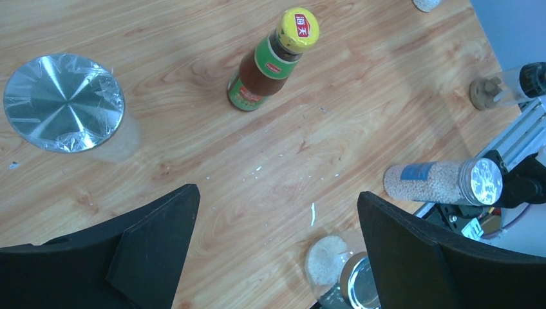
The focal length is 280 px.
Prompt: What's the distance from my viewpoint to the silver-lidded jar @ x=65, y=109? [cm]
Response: 18.5 centimetres

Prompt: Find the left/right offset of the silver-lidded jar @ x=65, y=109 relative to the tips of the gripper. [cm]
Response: Left by 14.4 centimetres

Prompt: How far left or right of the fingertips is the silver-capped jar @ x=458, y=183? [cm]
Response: Right by 22.1 centimetres

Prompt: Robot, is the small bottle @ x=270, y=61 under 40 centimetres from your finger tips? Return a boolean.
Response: True

